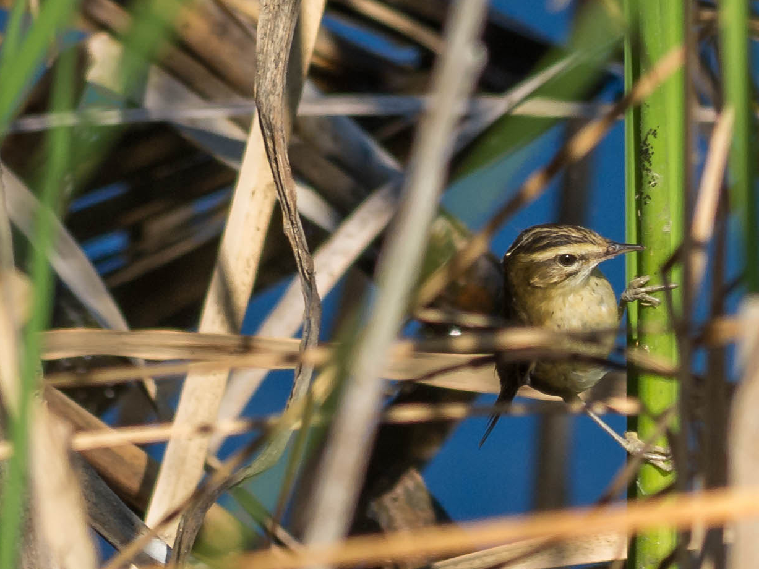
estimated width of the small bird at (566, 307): 46 mm
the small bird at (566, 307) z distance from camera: 504 mm
